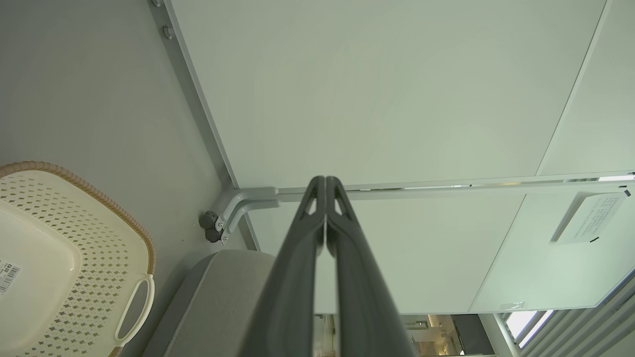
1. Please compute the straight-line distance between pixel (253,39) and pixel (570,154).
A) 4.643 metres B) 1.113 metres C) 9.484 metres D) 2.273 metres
B) 1.113 metres
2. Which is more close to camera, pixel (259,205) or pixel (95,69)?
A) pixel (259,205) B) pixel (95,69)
B) pixel (95,69)
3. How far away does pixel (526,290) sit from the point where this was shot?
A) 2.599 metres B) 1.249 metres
B) 1.249 metres
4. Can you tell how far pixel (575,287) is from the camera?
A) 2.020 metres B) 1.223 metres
B) 1.223 metres
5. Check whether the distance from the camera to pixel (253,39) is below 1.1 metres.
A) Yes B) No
A) Yes
